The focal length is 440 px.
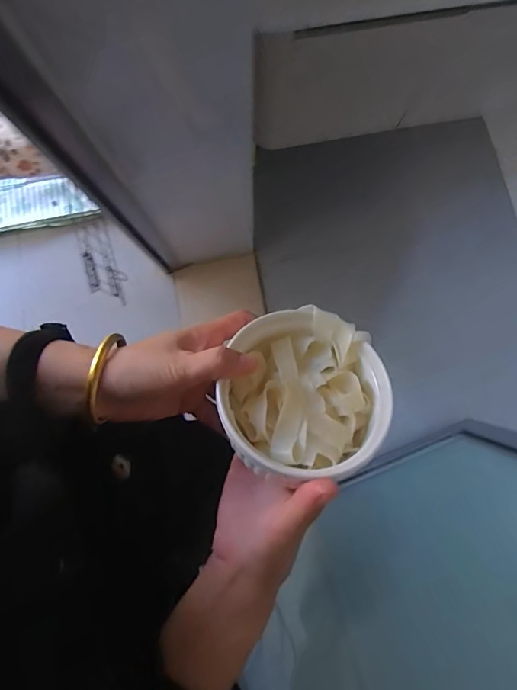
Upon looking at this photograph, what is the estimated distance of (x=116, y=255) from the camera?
1213 mm

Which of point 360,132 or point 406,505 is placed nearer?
point 360,132

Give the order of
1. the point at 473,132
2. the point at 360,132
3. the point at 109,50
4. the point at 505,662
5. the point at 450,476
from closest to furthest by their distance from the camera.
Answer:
the point at 109,50, the point at 505,662, the point at 360,132, the point at 450,476, the point at 473,132

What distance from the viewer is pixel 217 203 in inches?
34.96

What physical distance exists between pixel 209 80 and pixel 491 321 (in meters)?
1.150

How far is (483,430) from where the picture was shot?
3.766ft

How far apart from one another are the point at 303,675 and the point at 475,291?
108.1cm

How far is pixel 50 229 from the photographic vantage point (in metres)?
1.320

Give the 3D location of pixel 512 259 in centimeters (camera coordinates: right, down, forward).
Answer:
(82.6, -30.3, 137.0)

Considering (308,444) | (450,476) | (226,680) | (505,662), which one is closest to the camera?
(308,444)

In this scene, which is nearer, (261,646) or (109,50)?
(109,50)

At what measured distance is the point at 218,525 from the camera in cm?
36.0

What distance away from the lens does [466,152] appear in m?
1.320

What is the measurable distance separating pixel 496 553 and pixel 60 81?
40.32 inches

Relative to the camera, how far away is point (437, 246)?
4.518 feet

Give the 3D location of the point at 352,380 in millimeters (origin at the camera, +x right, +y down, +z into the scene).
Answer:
(69, 17, 332)

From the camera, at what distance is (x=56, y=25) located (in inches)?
18.37

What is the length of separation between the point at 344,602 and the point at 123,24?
1.025m

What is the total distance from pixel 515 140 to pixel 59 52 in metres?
1.474

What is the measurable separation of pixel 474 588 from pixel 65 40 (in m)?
1.031

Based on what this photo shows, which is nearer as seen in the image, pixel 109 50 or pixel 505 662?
pixel 109 50

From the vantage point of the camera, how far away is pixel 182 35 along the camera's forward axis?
0.538 metres

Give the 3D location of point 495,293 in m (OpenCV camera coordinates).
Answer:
(0.762, -0.193, 1.386)
